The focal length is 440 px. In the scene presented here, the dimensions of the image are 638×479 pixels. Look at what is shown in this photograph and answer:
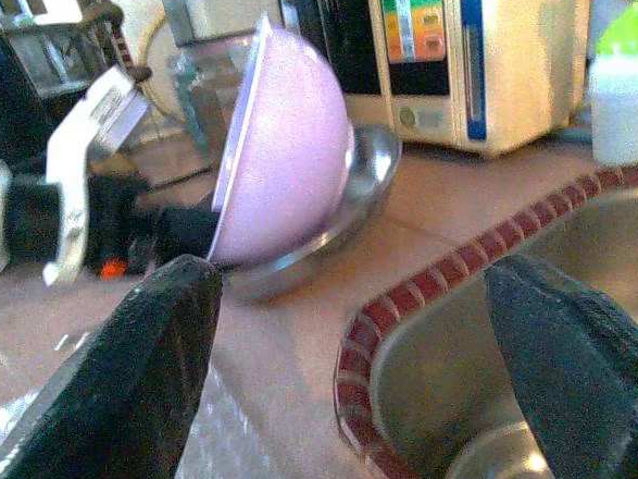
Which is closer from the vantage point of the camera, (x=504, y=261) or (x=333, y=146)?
(x=504, y=261)

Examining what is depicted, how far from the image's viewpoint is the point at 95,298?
0.323 meters

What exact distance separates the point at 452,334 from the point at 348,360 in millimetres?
89

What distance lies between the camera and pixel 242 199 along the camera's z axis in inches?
8.18

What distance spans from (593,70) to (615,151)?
0.210 feet

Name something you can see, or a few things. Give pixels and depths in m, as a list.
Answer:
- steel dish (332,208): 0.242 m

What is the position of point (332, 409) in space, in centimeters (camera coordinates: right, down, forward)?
(0.6, 7.3, 18.5)

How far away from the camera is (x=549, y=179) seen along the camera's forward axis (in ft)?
1.116

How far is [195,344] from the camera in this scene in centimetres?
8.2

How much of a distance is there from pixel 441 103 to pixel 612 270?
0.620 feet

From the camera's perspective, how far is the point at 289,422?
18.3cm

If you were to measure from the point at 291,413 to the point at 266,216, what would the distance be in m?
0.092

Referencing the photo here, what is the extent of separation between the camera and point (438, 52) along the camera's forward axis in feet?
1.174

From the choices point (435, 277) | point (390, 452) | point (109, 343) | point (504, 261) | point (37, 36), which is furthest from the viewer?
point (37, 36)

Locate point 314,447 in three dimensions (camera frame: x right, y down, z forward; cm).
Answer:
(-0.2, 8.2, 17.0)

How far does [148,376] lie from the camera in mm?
62

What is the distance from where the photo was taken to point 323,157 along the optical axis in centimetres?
22.0

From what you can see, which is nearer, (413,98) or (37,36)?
(413,98)
